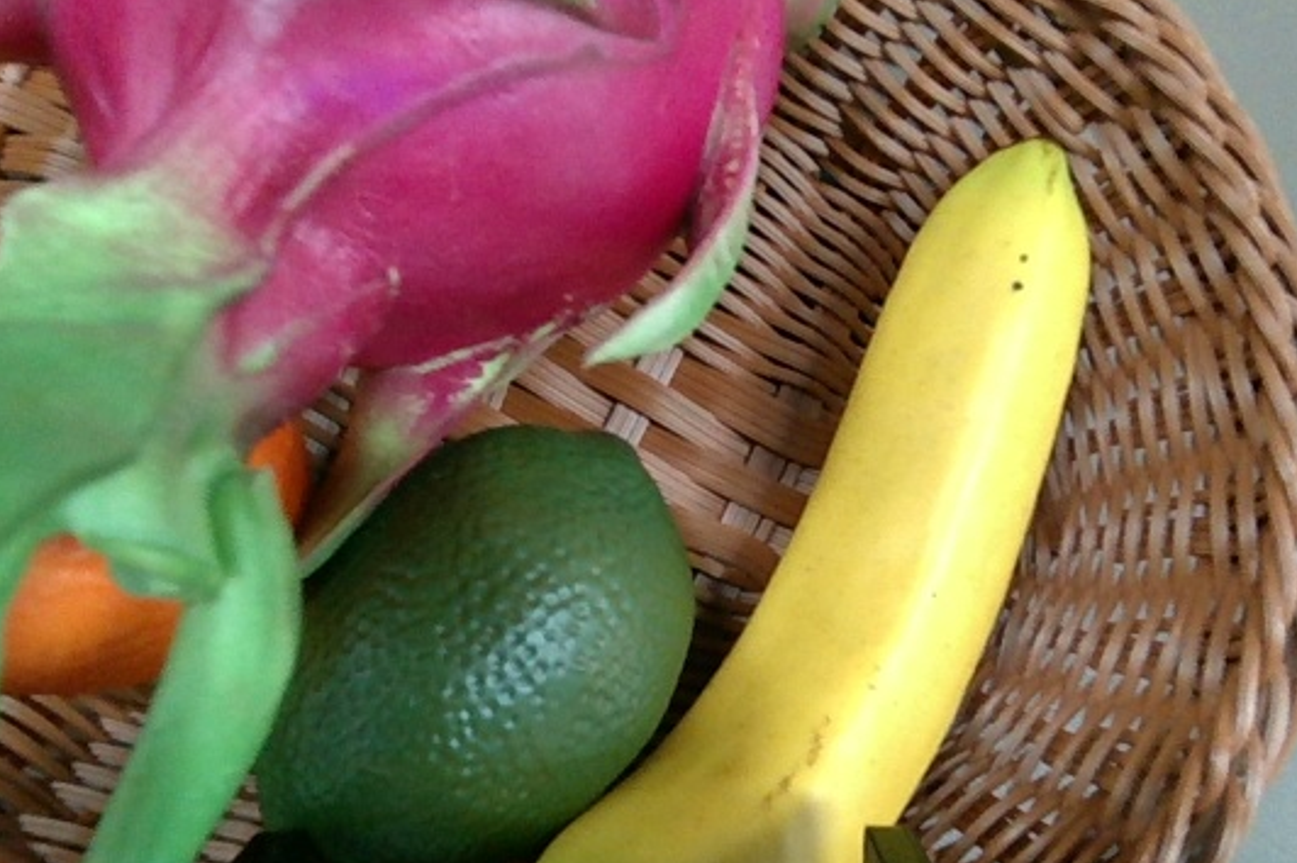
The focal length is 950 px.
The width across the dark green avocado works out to 2 inches.
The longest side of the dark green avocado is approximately 3 inches.
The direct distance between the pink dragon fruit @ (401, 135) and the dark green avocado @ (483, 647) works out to 3 inches.
